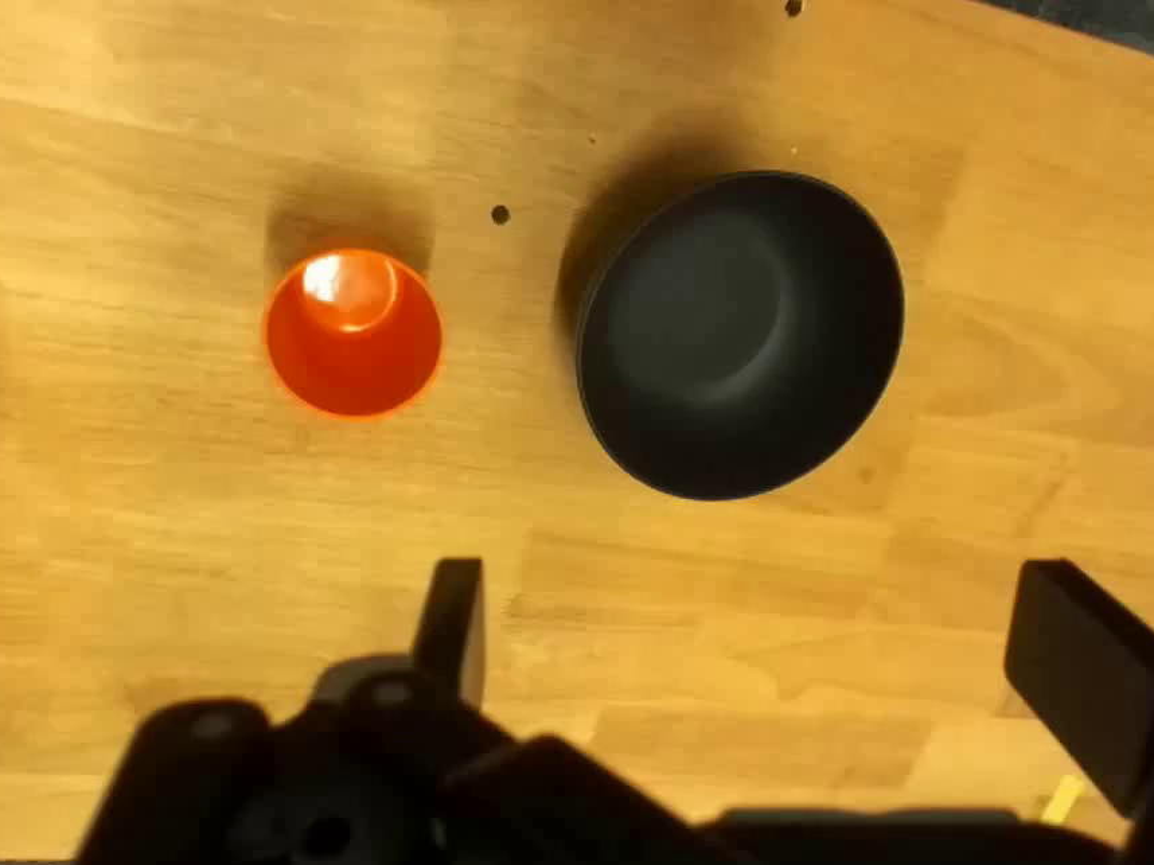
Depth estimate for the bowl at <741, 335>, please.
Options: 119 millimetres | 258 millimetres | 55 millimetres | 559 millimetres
559 millimetres
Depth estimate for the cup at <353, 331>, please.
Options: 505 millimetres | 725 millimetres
505 millimetres
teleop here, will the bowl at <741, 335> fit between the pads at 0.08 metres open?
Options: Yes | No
No
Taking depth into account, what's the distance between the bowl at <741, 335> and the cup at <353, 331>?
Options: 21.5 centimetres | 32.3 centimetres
21.5 centimetres
